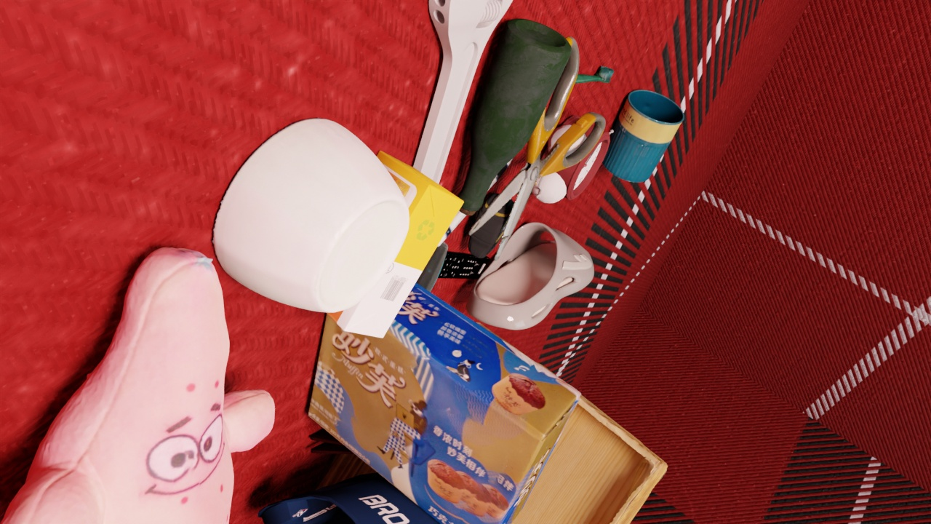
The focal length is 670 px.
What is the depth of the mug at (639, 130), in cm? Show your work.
Opposite edges: (660, 94), (618, 178)
Physical span across the view ~ 13.6 cm
Span in pixels = sqrt((660 - 618)**2 + (178 - 94)**2) = 94 px
Depth = focal length * physical span / span in pixels = 670 * 13.6 / 94 = 96.9 cm
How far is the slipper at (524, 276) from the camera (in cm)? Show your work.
Opposite edges: (569, 236), (497, 327)
Physical span across the view ~ 14.5 cm
Span in pixels = sqrt((569 - 497)**2 + (327 - 236)**2) = 116 px
Depth = focal length * physical span / span in pixels = 670 * 14.5 / 116 = 83.8 cm
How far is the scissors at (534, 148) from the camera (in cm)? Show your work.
Opposite edges: (590, 75), (496, 258)
Physical span across the view ~ 20.6 cm
Span in pixels = sqrt((590 - 496)**2 + (258 - 75)**2) = 206 px
Depth = focal length * physical span / span in pixels = 670 * 20.6 / 206 = 67.0 cm
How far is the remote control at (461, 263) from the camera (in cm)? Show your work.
Opposite edges: (444, 260), (489, 265)
Physical span across the view ~ 5.0 cm
Span in pixels = sqrt((489 - 444)**2 + (265 - 260)**2) = 45 px
Depth = focal length * physical span / span in pixels = 670 * 5.0 / 45 = 74.4 cm
